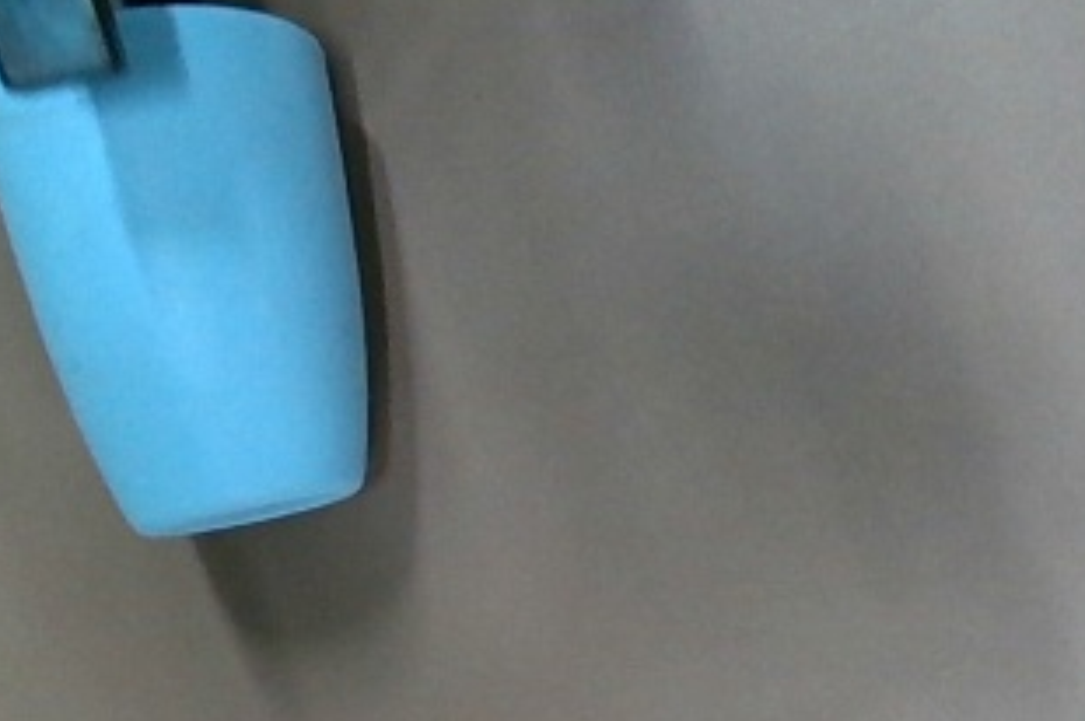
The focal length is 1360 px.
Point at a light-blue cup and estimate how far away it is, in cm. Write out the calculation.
Position in the image: (173, 197)
Edges: (129, 11), (264, 519)
Size in pixels = √((264 - 129)² + (519 - 11)²) = 526 px
Actual size ≈ 10.9 cm
Depth = focal length · actual size / size in pixels = 1360 · 10.9 / 526 = 28.2 cm
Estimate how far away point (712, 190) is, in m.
0.327
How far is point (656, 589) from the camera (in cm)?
32.6
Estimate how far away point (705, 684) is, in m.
0.323
